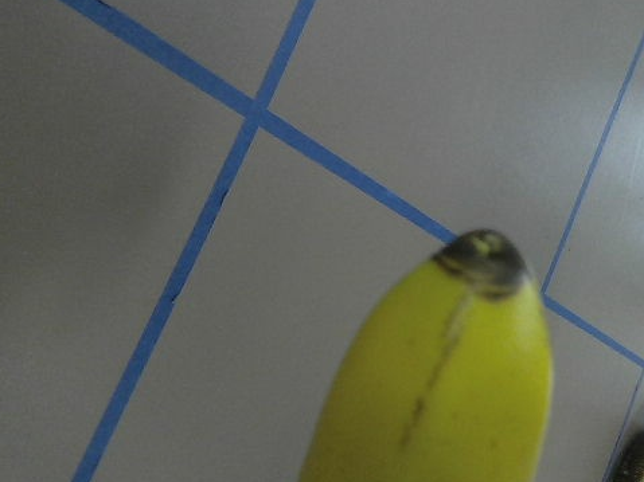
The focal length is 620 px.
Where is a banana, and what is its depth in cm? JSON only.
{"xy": [432, 422], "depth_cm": 14.1}
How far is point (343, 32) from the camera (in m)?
0.350
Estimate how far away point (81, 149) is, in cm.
26.4
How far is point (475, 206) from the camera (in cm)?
48.3
